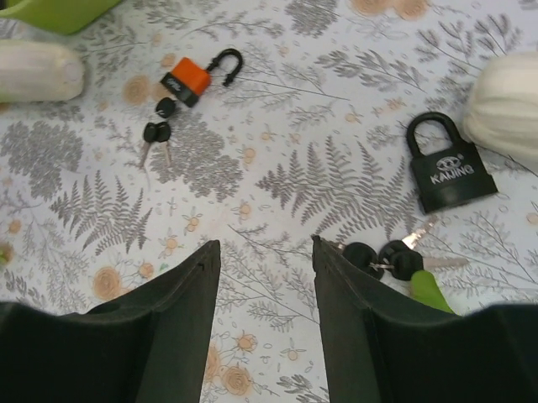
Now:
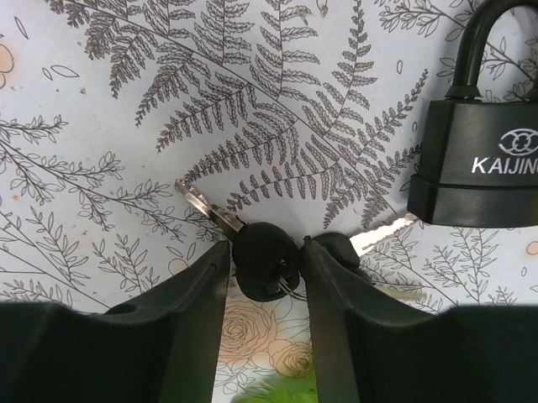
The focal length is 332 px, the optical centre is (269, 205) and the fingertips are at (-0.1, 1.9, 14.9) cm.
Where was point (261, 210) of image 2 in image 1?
[352, 239]
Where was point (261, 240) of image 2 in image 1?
[355, 249]
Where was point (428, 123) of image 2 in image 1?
[411, 174]
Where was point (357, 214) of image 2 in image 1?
[402, 228]
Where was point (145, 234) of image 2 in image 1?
[304, 265]
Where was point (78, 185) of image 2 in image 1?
[274, 248]
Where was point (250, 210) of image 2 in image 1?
[348, 240]
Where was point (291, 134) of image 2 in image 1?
[354, 201]
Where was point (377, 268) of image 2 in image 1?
[429, 256]
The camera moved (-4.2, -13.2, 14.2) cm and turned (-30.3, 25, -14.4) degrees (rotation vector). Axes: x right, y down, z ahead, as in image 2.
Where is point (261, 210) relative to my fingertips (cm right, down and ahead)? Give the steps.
Same point in image 1: (352, 239)
Lens distortion: small
Corrected for the turn = (352, 239) rotated by (30.3, -25, 14.4) degrees = (216, 56)
Disparity in y = 56 - 210 = -154 px
Pixels from centre = 56 - 205 = -149 px
Depth = (focal length · move down - pixels from centre · move ahead) / disparity = (332 · (-13.2) - (-149) · 14.2) / (-154) = (-4382.4 - (-2115.8)) / (-154) = -2266.6 / (-154) = 14.7 cm
Right of the camera = (x - centre x) · depth / focal length = (261 - 269) · 14.7 / 332 = -0.4 cm
Down from the camera = (y - centre y) · depth / focal length = (210 - 205) · 14.7 / 332 = 0.2 cm
From the fingertips = (right, down, depth) - fingertips = (-0.4, 0.2, 14.7) - (-0.1, 1.9, 14.9) = (-0.3, -1.7, -0.2) cm
Is that point where the fingertips would close? maybe
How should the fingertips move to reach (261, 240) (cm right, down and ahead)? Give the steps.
Same point in image 1: (355, 249)
Lens distortion: small
Corrected for the turn = (355, 249) rotated by (30.3, -25, 14.4) degrees = (216, 68)
Disparity in y = 68 - 240 = -172 px
Pixels from centre = 68 - 205 = -137 px
Depth = (focal length · move down - pixels from centre · move ahead) / disparity = (332 · (-13.2) - (-137) · 14.2) / (-172) = (-4382.4 - (-1945.4)) / (-172) = -2437 / (-172) = 14.2 cm
Right of the camera = (x - centre x) · depth / focal length = (261 - 269) · 14.2 / 332 = -0.3 cm
Down from the camera = (y - centre y) · depth / focal length = (240 - 205) · 14.2 / 332 = 1.5 cm
From the fingertips = (right, down, depth) - fingertips = (-0.3, 1.5, 14.2) - (-0.1, 1.9, 14.9) = (-0.2, -0.4, -0.7) cm
Is that point where the fingertips would close? yes
